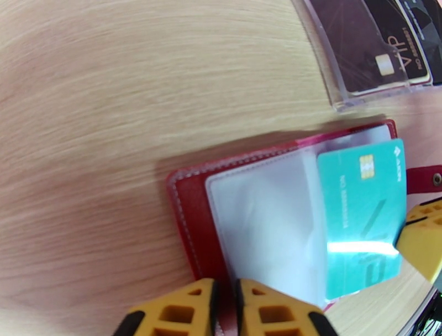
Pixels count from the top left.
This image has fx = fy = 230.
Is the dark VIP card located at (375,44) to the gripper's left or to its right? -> right
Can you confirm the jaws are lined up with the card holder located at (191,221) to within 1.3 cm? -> nope
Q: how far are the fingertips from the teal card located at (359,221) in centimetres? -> 7.1 cm
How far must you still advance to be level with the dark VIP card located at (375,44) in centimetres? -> 4.8 cm
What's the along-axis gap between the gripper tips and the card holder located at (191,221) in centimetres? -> 1.1 cm
